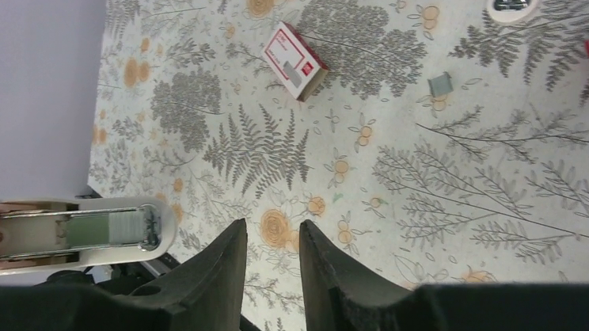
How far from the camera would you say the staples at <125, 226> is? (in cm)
I'd estimate 13.4 centimeters.

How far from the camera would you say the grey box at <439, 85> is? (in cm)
I'd estimate 24.3 centimeters.

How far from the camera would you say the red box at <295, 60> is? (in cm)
I'd estimate 30.6 centimeters.

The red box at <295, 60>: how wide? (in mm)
Somewhere near 40 millimeters.

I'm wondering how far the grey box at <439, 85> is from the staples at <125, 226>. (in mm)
My estimate is 225 millimeters.

